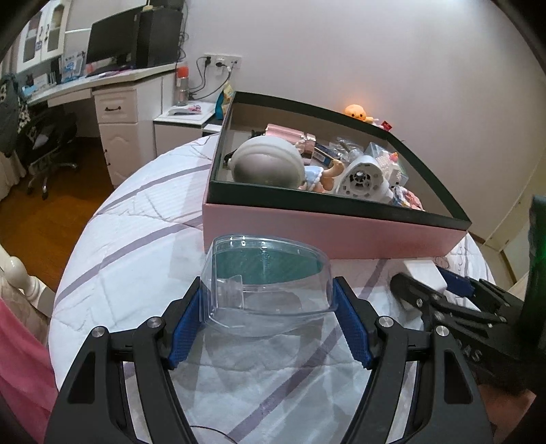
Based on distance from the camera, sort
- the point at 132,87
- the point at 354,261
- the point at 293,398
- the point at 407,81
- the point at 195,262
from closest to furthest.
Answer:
the point at 293,398 → the point at 195,262 → the point at 354,261 → the point at 132,87 → the point at 407,81

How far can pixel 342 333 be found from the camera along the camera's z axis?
11.6 centimetres

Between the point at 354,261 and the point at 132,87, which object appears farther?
the point at 132,87

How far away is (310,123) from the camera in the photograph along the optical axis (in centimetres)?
29.4

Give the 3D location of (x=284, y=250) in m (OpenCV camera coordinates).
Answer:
(0.007, 0.011, 0.085)

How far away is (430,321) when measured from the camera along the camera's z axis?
0.09 metres

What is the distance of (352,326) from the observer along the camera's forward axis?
8.0cm

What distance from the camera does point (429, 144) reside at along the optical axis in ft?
3.85

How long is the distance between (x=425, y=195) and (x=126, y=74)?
1.13 metres

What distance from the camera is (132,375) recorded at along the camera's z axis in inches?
2.77

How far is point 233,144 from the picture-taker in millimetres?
244

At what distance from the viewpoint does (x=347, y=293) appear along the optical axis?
9.5 cm

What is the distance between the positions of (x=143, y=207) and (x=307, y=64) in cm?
129.2

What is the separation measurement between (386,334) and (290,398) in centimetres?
6.4

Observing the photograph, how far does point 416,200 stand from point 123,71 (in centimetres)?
132.4

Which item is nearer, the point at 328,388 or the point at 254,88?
the point at 328,388

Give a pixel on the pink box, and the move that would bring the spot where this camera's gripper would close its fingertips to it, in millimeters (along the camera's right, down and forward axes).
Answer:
[327,229], offset (38, -32, -2)

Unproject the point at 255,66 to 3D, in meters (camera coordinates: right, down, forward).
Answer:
(-0.073, -0.955, 1.010)

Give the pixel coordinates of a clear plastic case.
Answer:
(268, 273)
